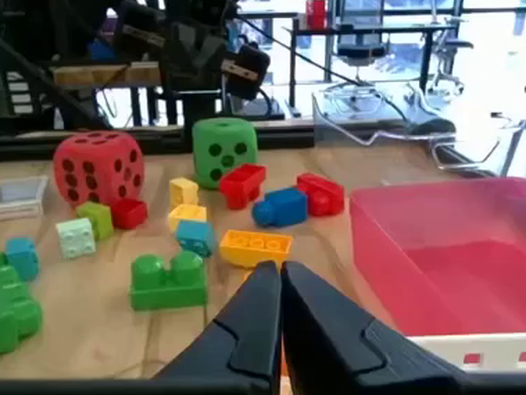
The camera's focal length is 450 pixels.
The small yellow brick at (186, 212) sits 38.9cm from the gripper's fingertips.
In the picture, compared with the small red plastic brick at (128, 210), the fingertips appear lower.
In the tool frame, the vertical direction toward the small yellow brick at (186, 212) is down.
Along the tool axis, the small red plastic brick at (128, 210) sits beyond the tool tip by 36.9cm.
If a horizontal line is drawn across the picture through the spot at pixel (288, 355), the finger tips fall above it.
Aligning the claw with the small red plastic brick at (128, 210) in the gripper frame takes 14.0cm left and 11.6cm down.
